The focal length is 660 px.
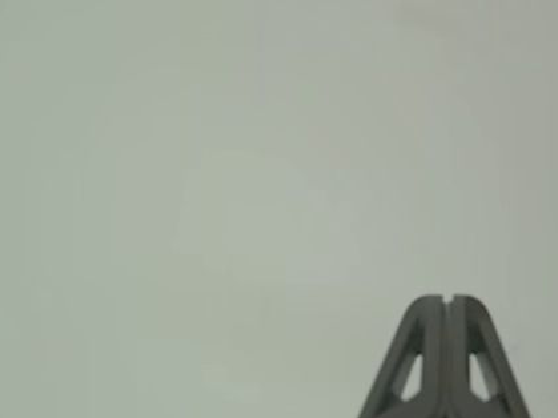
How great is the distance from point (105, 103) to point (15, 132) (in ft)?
0.278

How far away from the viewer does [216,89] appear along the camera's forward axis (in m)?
0.574

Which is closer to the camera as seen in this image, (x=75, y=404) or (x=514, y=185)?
(x=514, y=185)

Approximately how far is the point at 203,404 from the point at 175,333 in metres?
0.093

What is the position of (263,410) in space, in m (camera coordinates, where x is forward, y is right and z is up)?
(0.710, -0.019, -0.218)

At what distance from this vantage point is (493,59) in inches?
20.32

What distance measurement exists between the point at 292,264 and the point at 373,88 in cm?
18.5

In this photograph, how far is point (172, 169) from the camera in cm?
61.2

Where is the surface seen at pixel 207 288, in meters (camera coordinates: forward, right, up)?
(0.658, -0.067, -0.077)

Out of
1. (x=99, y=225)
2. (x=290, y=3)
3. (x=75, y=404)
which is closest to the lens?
(x=290, y=3)

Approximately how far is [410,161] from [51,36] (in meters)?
0.300

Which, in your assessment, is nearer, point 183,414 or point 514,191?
point 514,191

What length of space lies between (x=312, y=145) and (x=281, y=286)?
0.147m

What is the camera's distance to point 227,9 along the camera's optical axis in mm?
547

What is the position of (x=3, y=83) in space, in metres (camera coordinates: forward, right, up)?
(0.607, -0.216, 0.099)

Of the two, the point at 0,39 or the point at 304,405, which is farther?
the point at 304,405

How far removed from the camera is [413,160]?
564mm

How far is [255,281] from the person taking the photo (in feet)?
2.113

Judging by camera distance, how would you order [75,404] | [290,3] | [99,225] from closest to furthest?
[290,3] → [99,225] → [75,404]

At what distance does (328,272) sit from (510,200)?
0.610ft

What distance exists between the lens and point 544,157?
1.768 feet

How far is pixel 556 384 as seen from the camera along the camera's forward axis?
631 mm

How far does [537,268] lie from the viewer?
0.581 metres
